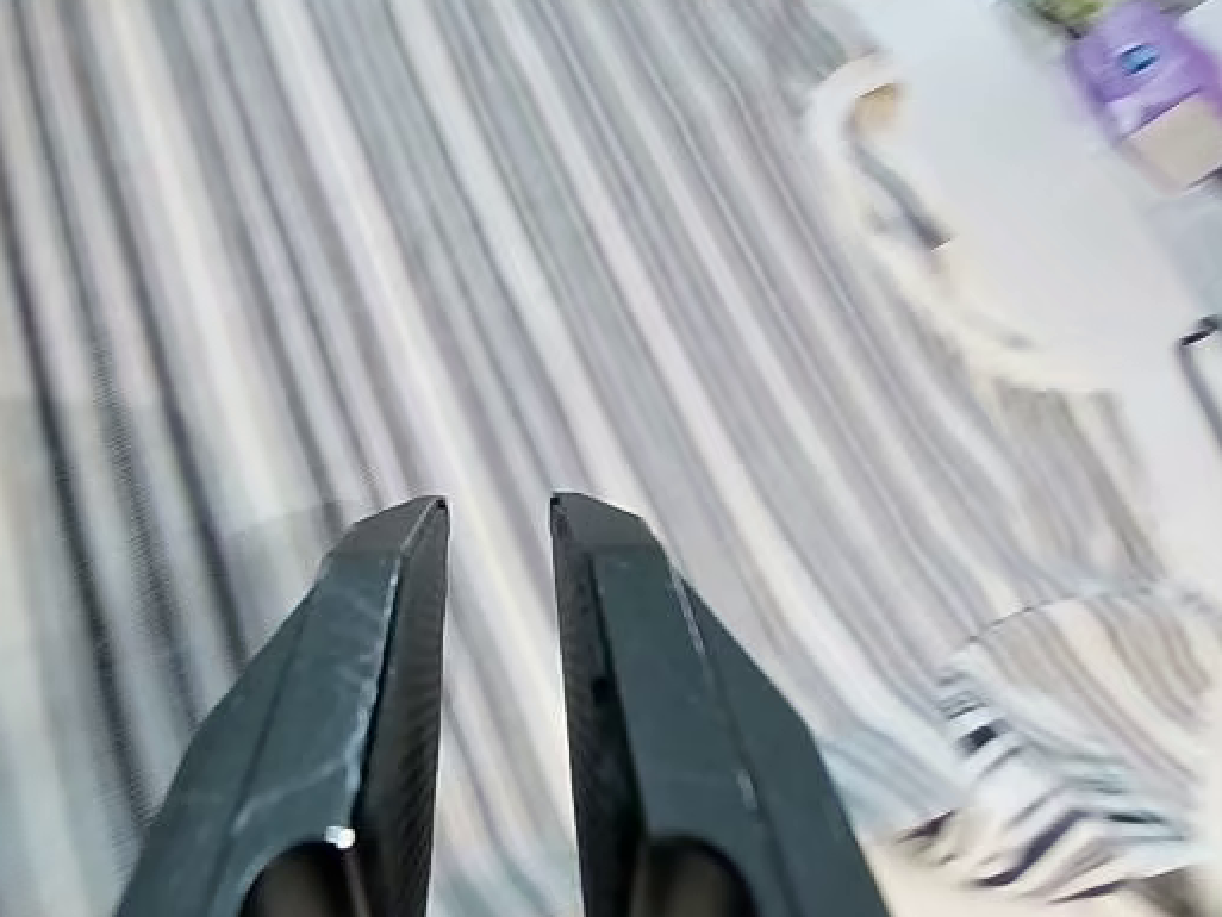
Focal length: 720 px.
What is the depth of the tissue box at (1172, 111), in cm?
57.3
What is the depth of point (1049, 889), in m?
0.17
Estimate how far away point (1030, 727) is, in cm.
19.4
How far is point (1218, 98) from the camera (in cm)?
52.6
